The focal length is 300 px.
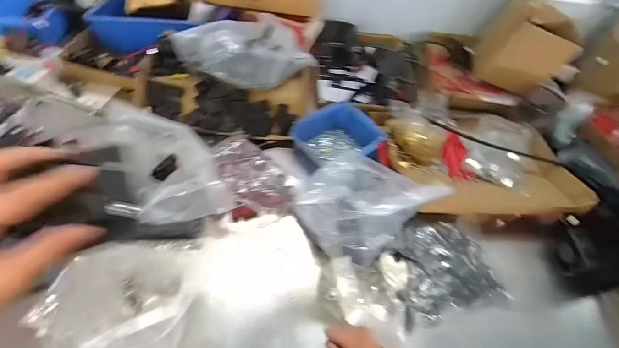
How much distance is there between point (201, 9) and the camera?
2.219 feet

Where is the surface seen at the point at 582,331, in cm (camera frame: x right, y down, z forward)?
(42.5, 24.6, 46.1)

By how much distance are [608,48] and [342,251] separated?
98.5cm

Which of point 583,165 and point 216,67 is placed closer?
point 216,67

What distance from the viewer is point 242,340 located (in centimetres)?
38.8

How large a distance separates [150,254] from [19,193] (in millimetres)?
210

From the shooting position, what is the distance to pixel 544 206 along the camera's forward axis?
0.574 metres

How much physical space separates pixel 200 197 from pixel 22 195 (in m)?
0.209

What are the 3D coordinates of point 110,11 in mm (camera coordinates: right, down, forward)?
(-439, -358, 651)

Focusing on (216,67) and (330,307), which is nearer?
(330,307)

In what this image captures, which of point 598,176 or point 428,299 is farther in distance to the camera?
point 598,176

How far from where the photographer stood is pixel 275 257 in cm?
44.5

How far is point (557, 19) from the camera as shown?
2.245ft

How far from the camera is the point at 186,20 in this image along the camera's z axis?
0.688 meters

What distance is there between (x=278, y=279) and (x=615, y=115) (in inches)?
31.12

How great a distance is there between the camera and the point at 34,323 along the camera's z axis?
13.73 inches

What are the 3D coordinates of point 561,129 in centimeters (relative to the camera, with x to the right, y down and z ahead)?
(59.2, -10.4, 69.4)

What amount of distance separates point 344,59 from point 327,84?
0.410 feet

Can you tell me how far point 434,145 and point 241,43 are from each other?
0.410m

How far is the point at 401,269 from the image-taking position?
0.463m

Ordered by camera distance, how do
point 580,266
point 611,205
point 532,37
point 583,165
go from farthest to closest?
point 532,37
point 583,165
point 611,205
point 580,266

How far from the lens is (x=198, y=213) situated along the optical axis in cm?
41.9

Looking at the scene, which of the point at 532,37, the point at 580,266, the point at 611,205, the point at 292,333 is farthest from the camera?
the point at 532,37
